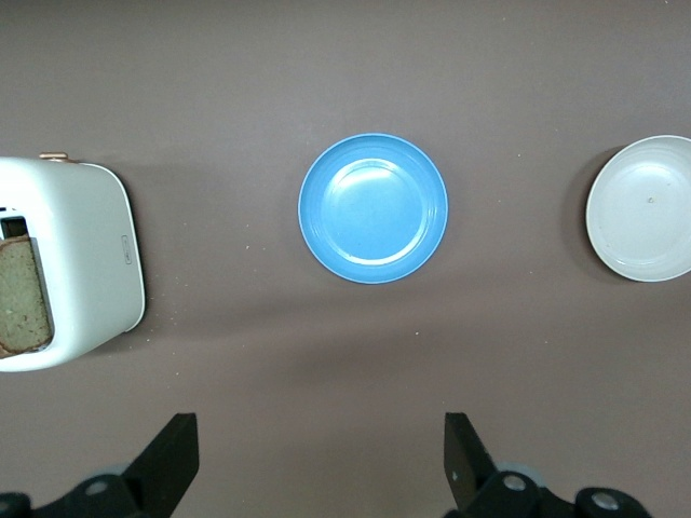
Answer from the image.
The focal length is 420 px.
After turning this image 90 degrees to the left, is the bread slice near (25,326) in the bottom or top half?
bottom
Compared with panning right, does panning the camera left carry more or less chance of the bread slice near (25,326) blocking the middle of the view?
more
